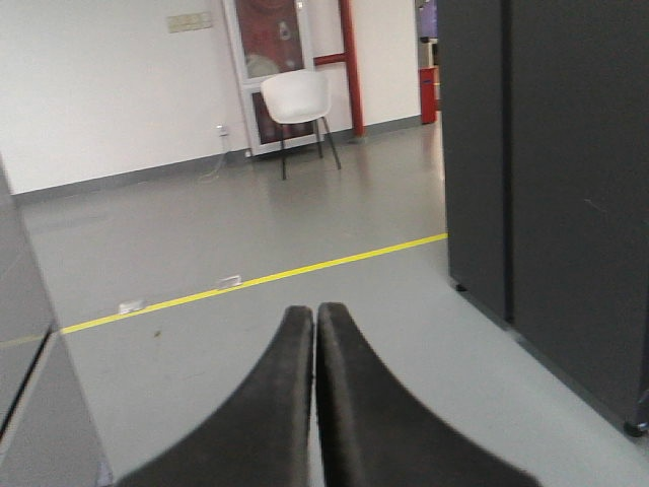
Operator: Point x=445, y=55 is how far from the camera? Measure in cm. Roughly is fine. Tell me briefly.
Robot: The distance between the lens and point x=445, y=55 is 162 centimeters.
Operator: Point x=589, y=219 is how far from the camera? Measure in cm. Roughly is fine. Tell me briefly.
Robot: The distance between the lens and point x=589, y=219 is 117 centimeters.
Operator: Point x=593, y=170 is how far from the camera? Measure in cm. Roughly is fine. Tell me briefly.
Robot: The distance between the lens and point x=593, y=170 is 112 centimeters.
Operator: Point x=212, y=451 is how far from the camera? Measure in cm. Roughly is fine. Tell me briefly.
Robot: The distance between the lens and point x=212, y=451 is 6 centimeters.
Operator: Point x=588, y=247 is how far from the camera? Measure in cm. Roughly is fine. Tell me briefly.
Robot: The distance between the lens and point x=588, y=247 is 118 centimeters.
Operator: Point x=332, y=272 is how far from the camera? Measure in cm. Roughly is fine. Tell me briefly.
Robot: The distance between the lens and point x=332, y=272 is 229 centimeters.
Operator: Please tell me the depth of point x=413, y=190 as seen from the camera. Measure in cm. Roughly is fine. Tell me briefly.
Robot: Point x=413, y=190 sits 321 centimeters from the camera.
